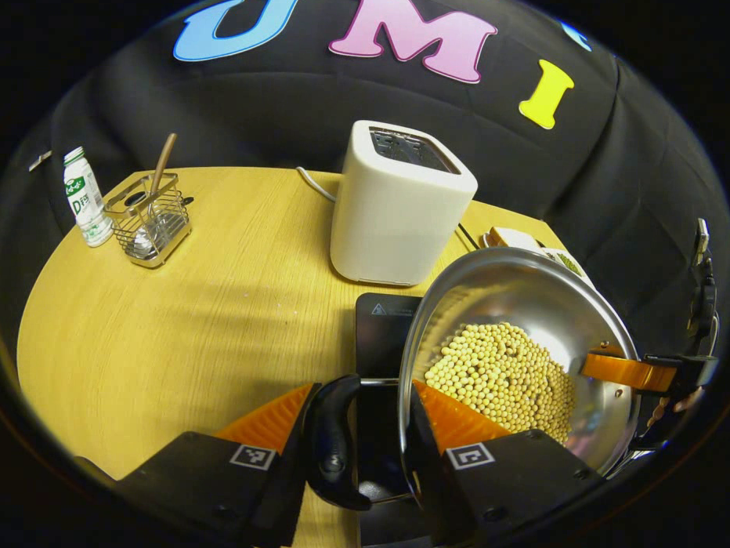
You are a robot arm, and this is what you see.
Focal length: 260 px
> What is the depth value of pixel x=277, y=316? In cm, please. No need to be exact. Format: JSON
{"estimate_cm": 25}
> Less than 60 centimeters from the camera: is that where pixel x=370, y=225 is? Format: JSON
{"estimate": true}
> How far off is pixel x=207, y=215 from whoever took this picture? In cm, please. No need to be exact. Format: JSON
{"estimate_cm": 34}
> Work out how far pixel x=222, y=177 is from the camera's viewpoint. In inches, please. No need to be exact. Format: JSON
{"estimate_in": 17}
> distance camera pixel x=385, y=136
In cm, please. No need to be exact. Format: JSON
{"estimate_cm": 29}
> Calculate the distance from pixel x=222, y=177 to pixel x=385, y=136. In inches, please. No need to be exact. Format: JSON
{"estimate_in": 14}
